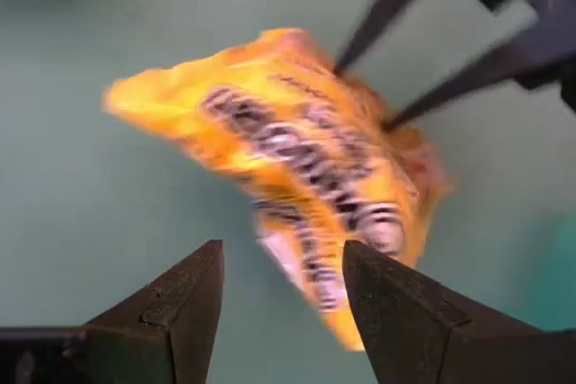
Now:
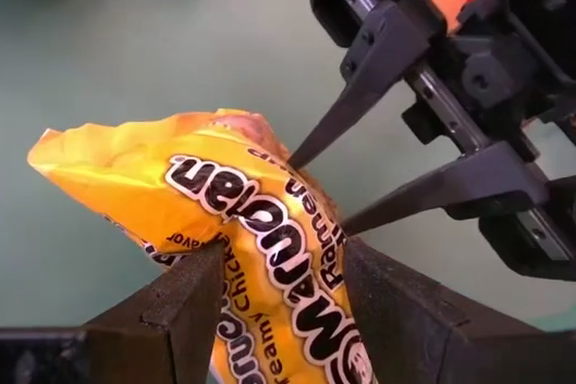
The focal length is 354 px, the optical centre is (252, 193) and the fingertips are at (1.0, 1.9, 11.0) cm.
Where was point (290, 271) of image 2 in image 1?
[319, 175]
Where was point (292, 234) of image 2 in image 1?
[310, 148]
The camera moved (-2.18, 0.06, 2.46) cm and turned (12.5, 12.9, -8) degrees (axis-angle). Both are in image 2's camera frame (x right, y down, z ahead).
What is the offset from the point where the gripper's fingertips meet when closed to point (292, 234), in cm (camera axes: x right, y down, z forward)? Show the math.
In image 1: (310, 148)
Lens distortion: small
Without the rotation = (310, 148) rotated by (-12.5, -12.9, 8) degrees = (230, 229)
Parallax in x = 230 - 292 = -62 px
Pixels from centre = 230 - 252 = -22 px
Depth = (focal length · move right - pixels from centre · move ahead) / parallax = (354 · (-2.18) - (-22) · 2.46) / (-62) = (-771.72 - (-54.12)) / (-62) = -717.6 / (-62) = 11.6 cm
Right of the camera = (x - centre x) · depth / focal length = (292 - 252) · 11.6 / 354 = 1.3 cm
Down from the camera = (y - centre y) · depth / focal length = (234 - 193) · 11.6 / 354 = 1.3 cm
From the fingertips = (right, down, depth) - fingertips = (1.3, 1.3, 11.6) - (1.0, 1.9, 11.0) = (0.3, -0.6, 0.6) cm
Between the fingers? maybe
